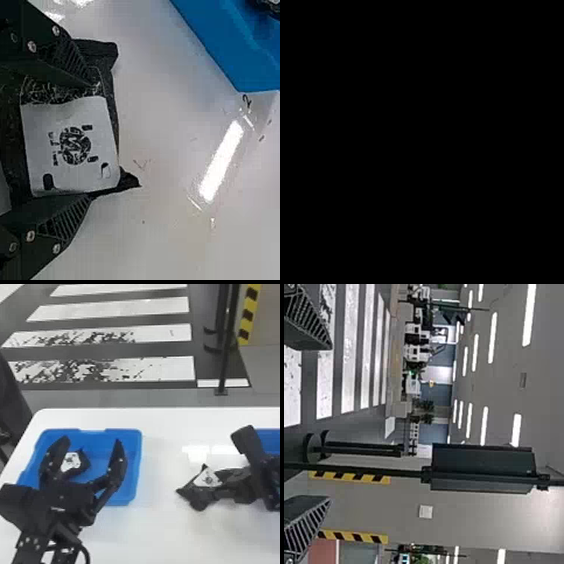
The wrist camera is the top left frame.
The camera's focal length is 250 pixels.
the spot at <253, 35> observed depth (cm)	37.8
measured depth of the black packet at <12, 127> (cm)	16.8
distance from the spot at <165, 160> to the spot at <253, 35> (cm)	27.9
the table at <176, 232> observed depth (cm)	23.1
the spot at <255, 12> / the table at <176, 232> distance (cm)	36.8
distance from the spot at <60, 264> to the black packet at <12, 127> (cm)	9.6
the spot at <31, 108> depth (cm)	16.5
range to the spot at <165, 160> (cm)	23.9
